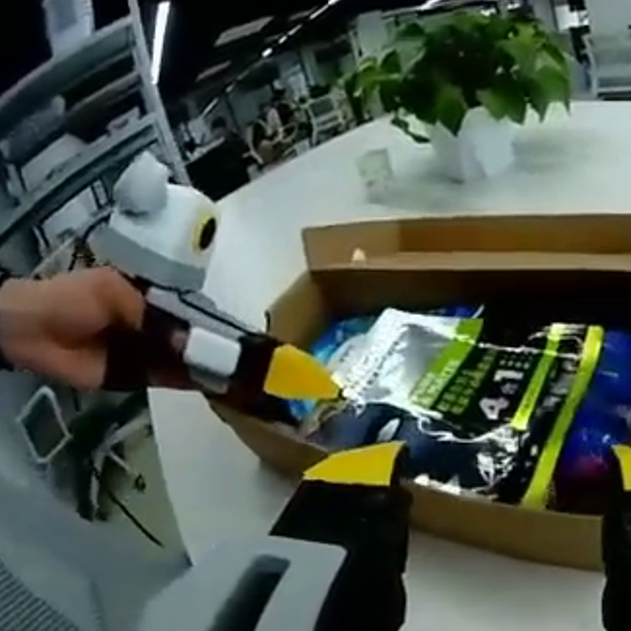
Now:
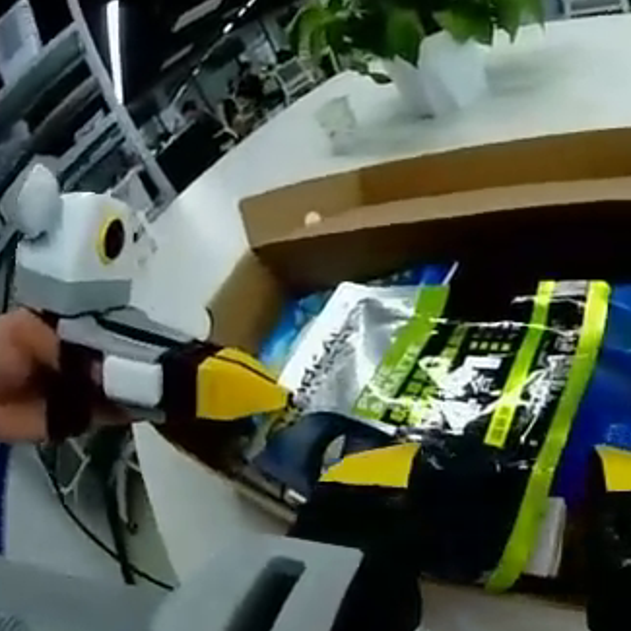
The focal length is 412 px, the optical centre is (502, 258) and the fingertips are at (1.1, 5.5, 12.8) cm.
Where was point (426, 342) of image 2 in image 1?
[464, 358]
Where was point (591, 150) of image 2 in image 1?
[593, 229]
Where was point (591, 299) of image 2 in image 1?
[589, 338]
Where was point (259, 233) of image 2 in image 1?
[316, 259]
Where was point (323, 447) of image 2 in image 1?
[379, 427]
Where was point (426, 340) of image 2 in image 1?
[464, 357]
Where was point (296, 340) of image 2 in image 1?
[338, 351]
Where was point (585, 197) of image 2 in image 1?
[584, 265]
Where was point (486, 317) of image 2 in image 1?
[511, 344]
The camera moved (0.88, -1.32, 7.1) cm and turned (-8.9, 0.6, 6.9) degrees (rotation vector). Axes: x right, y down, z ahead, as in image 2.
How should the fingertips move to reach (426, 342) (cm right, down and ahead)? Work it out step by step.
In image 1: (464, 358)
Lens distortion: small
Without the rotation = (464, 358) rotated by (8.9, -0.6, -6.9) degrees = (469, 296)
Shift in y = 296 - 342 = -46 px
Pixels from centre = 296 - 258 = 38 px
Depth = (focal length × move down - pixels from centre × move ahead) / shift = (412 × (-1.32) - 38 × 7.1) / (-46) = (-543.84 - 269.8) / (-46) = -813.64 / (-46) = 17.7 cm
Right of the camera ≈ -3.4 cm
Down from the camera ≈ 3.7 cm
From the fingertips = (right, down, depth) - fingertips = (-3.4, 3.7, 17.7) - (1.1, 5.5, 12.8) = (-4.5, -1.8, 4.9) cm
Would the fingertips close on that exact spot? no
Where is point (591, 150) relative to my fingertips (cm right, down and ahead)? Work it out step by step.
In image 1: (593, 229)
Lens distortion: small
Without the rotation = (593, 229) rotated by (8.9, -0.6, -6.9) degrees = (583, 153)
Shift in x = 583 - 591 = -8 px, too small to triangulate
Depth ≈ 31.4 cm
Right of the camera ≈ 7.0 cm
Down from the camera ≈ -8.6 cm
From the fingertips = (right, down, depth) - fingertips = (7.0, -8.6, 31.4) - (1.1, 5.5, 12.8) = (5.9, -14.1, 18.6) cm
Would the fingertips close on that exact spot? no
